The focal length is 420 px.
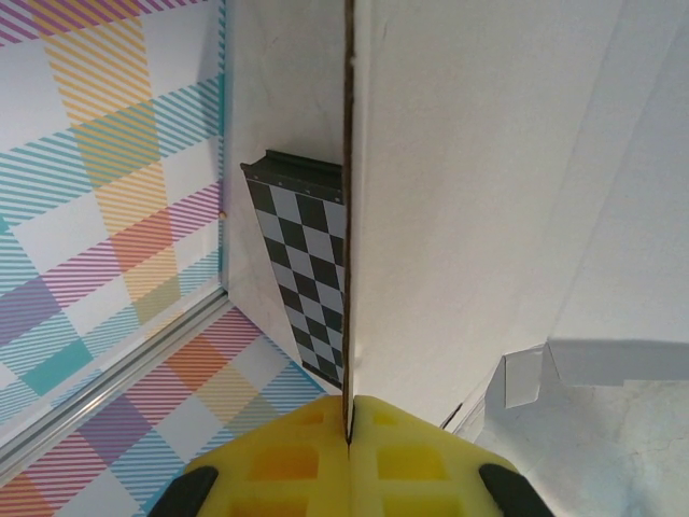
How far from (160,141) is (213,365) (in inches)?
19.19

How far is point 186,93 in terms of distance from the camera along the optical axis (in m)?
0.479

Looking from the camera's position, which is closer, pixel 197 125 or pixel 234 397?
pixel 197 125

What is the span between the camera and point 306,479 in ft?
0.214

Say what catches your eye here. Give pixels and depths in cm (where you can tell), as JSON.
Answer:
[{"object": "box panel", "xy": [484, 162]}, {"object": "checkered board", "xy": [307, 270], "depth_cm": 51.2}]

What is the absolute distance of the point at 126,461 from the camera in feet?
2.339

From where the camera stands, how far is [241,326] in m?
0.896

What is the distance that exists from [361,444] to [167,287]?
72.7cm

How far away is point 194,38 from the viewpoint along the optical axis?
43.8 centimetres

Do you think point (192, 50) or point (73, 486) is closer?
point (192, 50)

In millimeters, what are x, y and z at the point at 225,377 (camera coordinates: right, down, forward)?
(-224, 231, 830)

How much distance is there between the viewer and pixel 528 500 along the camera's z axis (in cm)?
5.5

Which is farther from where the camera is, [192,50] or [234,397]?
[234,397]

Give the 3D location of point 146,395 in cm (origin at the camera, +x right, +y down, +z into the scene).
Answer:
(-35.7, 25.2, 77.9)

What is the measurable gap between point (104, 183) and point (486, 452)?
20.35 inches

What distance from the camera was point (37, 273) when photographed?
1.600ft

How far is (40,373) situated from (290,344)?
15.22 inches

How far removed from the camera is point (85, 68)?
0.375 meters
